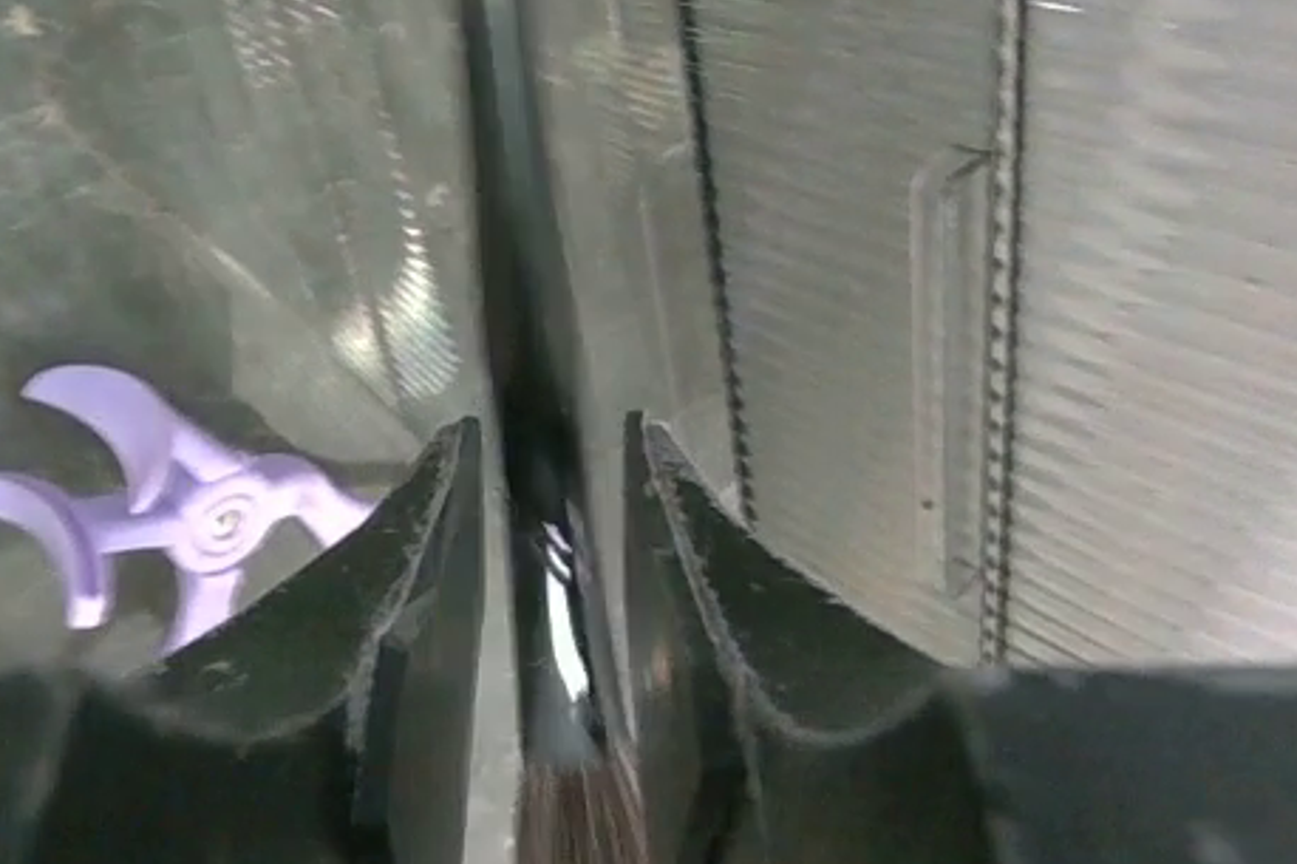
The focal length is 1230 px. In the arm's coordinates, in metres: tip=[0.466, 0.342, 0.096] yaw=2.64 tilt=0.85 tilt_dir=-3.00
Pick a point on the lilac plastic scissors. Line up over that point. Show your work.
Lilac plastic scissors: pixel (199, 502)
Going straight down, the gripper lands at: (235, 267)
Error right in the picture ≈ -0.020 m
Error up in the picture ≈ -0.028 m
Picture right, in the arm's axes = (cos(yaw), sin(yaw)) = (cos(2.64), sin(2.64)) = (-0.877, 0.481)
Picture up, in the arm's axes = (-sin(yaw), cos(yaw)) = (-0.481, -0.877)
Move = error right × picture right + error up × picture up = -0.020 × (-0.877, 0.481) + (-0.028) × (-0.481, -0.877) = (0.031, 0.015) m
Goal = tip + move = (0.466, 0.342) + (0.031, 0.015) = (0.497, 0.357) m
Distance to move = √(0.031² + 0.015²) = 0.034 m
Lined up already (within 0.02 m)? 0.034 ≥ 0.02, so no
